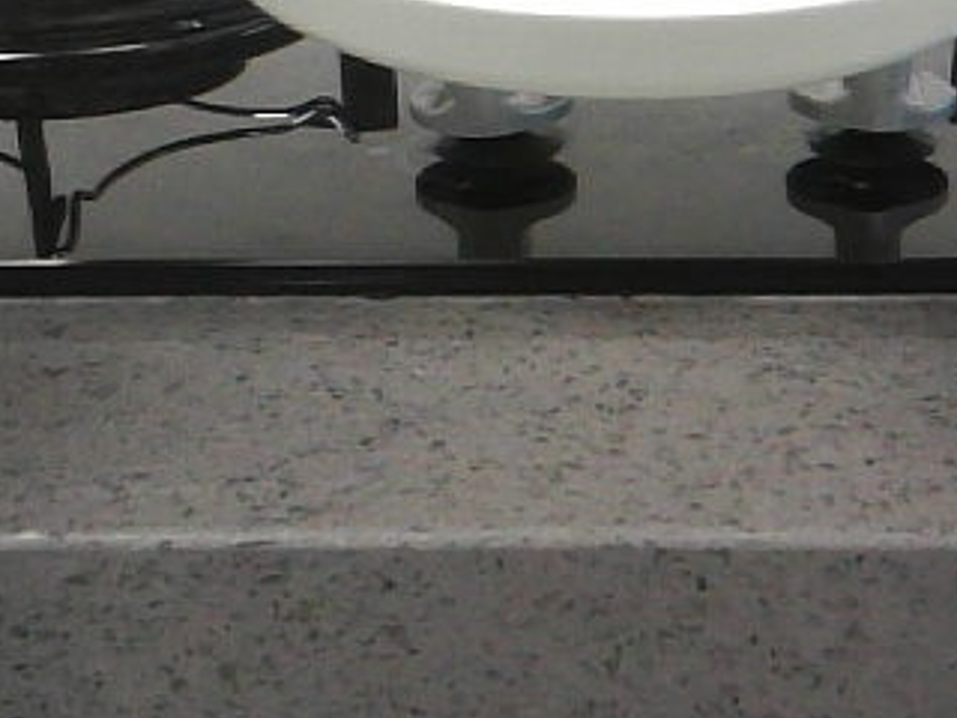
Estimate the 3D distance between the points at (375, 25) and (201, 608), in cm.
9.8
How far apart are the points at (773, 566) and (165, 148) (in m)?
0.689
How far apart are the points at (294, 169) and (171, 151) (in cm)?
7.0
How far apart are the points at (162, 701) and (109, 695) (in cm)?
0.9
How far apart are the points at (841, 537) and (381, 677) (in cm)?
7.9
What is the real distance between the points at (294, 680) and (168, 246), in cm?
66.5
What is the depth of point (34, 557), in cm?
23.4
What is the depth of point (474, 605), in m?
0.236
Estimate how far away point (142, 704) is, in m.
0.245
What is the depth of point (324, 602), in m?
0.236
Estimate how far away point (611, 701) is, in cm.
24.3
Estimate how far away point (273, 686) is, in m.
0.243
